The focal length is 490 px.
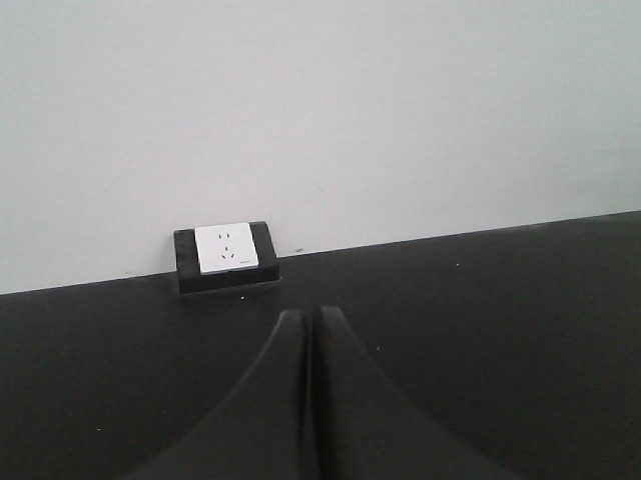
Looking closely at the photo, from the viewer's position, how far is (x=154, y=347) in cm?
57.9

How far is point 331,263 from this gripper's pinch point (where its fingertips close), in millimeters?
702

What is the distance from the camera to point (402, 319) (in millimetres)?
636

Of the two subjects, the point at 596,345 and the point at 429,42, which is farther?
the point at 429,42

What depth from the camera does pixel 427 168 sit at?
34.78 inches

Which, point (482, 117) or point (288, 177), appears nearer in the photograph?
point (288, 177)

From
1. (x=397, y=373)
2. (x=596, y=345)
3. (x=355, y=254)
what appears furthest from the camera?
(x=355, y=254)

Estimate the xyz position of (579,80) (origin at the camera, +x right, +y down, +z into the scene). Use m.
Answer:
(0.490, -0.253, 0.909)

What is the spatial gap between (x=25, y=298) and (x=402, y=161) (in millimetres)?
629

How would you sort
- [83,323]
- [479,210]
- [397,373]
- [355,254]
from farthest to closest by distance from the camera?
[479,210], [355,254], [83,323], [397,373]

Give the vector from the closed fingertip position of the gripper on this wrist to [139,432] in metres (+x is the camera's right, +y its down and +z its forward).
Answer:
(-0.154, 0.161, 0.321)

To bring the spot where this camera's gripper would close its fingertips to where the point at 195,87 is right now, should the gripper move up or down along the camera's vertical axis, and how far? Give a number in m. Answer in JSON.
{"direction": "up", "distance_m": 0.222}

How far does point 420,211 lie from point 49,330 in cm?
62.1

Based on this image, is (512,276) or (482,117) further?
(482,117)

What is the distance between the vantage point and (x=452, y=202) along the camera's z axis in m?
0.922

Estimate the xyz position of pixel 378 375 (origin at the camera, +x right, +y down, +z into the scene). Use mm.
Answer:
(11, 27, 84)

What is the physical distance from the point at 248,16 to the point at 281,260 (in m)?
0.387

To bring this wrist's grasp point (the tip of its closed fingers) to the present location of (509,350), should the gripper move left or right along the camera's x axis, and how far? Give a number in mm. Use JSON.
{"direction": "right", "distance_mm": 224}

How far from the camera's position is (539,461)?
1.322 feet

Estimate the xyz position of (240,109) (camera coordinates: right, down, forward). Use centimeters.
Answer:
(-10.8, -16.7, 75.2)

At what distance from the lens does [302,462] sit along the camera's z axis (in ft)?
1.337

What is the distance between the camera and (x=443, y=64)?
82.0cm

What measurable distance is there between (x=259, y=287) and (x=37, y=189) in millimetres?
345

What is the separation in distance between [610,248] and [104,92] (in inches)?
33.40

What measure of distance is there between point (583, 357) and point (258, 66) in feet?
1.869

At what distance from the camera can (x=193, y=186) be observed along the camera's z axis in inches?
30.32

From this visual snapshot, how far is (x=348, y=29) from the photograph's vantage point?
0.755 metres
